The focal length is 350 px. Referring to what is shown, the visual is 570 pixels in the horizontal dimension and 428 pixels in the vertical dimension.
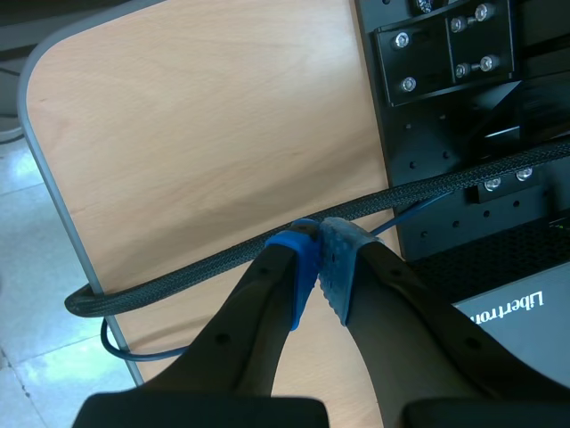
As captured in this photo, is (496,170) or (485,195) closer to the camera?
(496,170)

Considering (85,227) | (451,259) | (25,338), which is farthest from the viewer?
(25,338)

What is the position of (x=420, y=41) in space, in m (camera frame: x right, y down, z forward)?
(0.093, -0.126, 0.243)

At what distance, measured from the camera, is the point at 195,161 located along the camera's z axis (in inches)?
9.94

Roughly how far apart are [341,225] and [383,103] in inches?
6.93

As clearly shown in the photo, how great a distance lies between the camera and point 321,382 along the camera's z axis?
0.316m

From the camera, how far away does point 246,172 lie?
261 mm

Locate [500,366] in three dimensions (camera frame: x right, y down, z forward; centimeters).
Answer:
(3.7, 2.6, 6.1)

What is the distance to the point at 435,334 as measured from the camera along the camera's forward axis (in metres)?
0.069

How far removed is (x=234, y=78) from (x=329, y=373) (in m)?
0.259

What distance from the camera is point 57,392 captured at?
1.058m

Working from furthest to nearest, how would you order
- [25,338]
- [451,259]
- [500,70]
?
[25,338] > [451,259] > [500,70]

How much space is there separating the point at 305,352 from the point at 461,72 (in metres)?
0.251

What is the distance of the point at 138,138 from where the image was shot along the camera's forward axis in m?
0.242

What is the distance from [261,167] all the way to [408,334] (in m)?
0.202

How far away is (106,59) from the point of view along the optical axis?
22.7cm

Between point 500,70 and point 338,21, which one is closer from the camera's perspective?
point 500,70

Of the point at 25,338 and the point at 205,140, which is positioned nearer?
the point at 205,140

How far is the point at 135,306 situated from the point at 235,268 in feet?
0.249

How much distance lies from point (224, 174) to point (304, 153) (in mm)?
62

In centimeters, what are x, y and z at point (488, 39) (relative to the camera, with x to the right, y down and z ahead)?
(12.8, -11.5, 22.1)

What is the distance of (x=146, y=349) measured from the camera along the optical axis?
27.6 cm

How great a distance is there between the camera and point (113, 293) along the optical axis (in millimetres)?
251
